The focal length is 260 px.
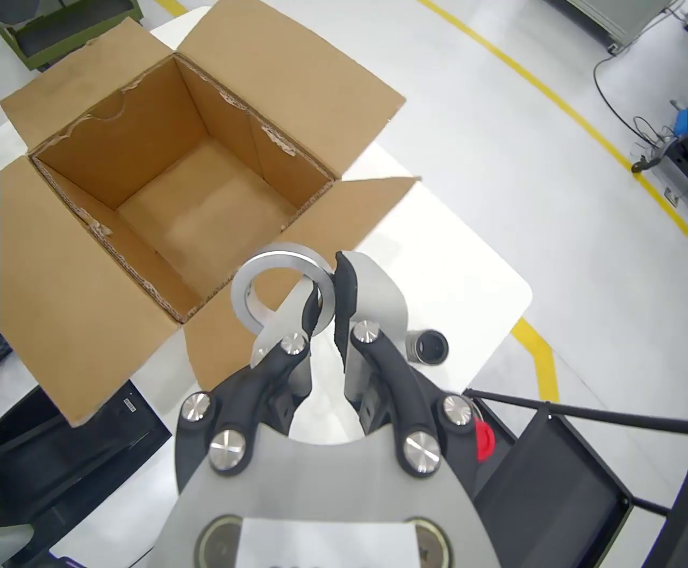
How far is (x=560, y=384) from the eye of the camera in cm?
103.2

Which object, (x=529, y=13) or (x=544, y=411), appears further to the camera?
(x=529, y=13)

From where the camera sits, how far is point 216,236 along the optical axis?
0.427m

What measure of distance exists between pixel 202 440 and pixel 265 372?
0.073ft

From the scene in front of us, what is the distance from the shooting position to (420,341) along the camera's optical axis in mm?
353

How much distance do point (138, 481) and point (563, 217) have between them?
1.946 m

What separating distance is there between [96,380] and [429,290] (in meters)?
0.446

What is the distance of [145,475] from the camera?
51.6 cm

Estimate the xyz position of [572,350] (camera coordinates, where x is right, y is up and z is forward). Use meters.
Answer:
(1.072, -0.353, 1.078)

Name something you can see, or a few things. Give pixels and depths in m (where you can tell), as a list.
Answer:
- small black-and-silver cylinder [428,345]: 0.357 m
- flat metal ring [279,268]
- white table [473,268]: 0.462 m

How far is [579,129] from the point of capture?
1471 mm

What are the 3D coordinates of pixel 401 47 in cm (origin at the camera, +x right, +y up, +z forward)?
(41.3, 139.8, 151.5)

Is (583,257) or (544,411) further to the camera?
(583,257)

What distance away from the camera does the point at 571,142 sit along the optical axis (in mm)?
1430

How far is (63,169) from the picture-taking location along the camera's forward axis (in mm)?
318

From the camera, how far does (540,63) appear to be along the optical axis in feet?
5.307

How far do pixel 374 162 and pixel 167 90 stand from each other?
354 millimetres

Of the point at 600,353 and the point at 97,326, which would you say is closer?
the point at 97,326
